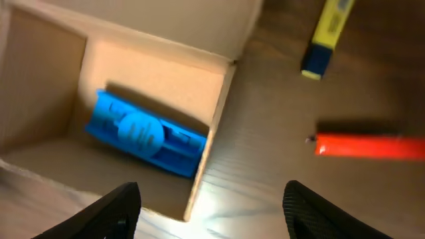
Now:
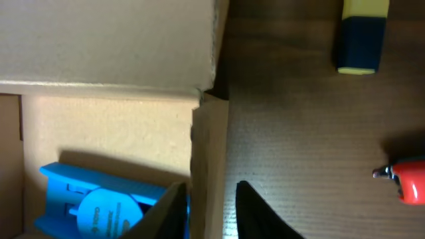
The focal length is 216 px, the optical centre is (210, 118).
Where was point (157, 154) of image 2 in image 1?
[177, 99]
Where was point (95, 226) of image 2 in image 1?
[130, 134]
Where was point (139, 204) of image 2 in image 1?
[163, 126]
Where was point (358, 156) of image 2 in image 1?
[301, 127]
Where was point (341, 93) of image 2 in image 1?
[300, 87]
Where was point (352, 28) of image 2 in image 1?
[314, 49]
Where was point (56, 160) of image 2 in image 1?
[104, 88]
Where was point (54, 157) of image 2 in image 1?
[102, 86]
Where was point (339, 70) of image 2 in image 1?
[302, 72]
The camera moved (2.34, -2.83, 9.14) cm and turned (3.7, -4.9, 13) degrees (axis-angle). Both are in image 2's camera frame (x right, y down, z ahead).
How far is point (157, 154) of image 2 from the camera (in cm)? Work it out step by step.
Match in image 1: (177, 99)
Lens distortion: small
With the camera's turn undone = (177, 99) rotated by (-3.7, 4.9, -13) degrees = (194, 119)
Parallax in x = 194 − 157 = 37 px
Pixels from centre = 194 − 210 = -16 px
Depth = (focal length × move right − pixels from centre × move ahead) ÷ parallax = (216 × 2.34 − (-16) × 9.14) ÷ 37 = (505.44 − (-146.24)) ÷ 37 = 651.68 ÷ 37 = 17.6 cm
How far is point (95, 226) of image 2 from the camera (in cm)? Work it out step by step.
Match in image 1: (130, 134)
Lens distortion: small
With the camera's turn undone = (130, 134) rotated by (-3.7, 4.9, -13) degrees = (157, 163)
Parallax in y = 163 − 226 = -63 px
Pixels from centre = 163 − 118 = 45 px
Depth = (focal length × move down − pixels from centre × move ahead) ÷ parallax = (216 × (-2.83) − 45 × 9.14) ÷ (-63) = (-611.28 − 411.3) ÷ (-63) = -1022.58 ÷ (-63) = 16.2 cm
